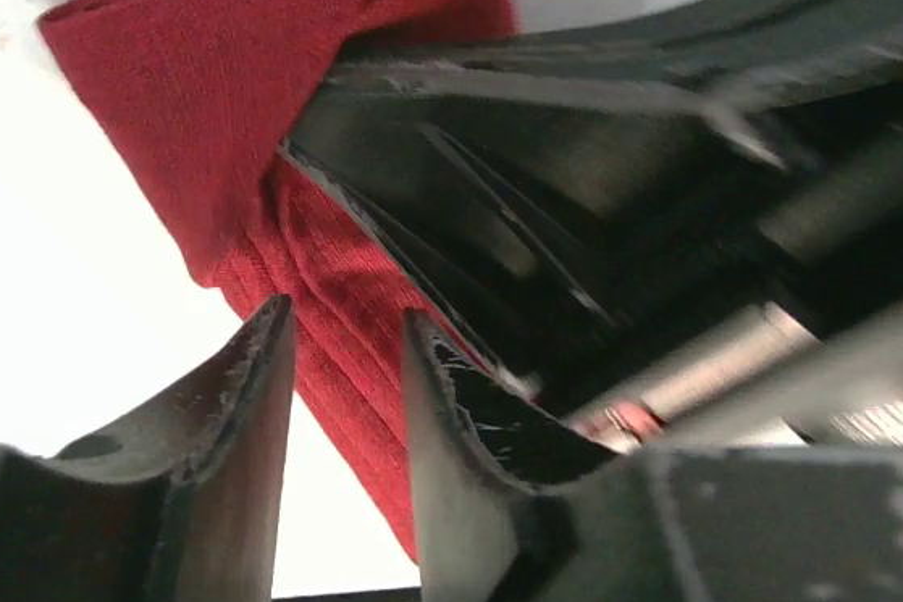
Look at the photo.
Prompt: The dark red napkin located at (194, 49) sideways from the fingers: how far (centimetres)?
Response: left by 2.7 cm

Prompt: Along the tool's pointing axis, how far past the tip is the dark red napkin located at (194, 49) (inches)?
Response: 1.0 in

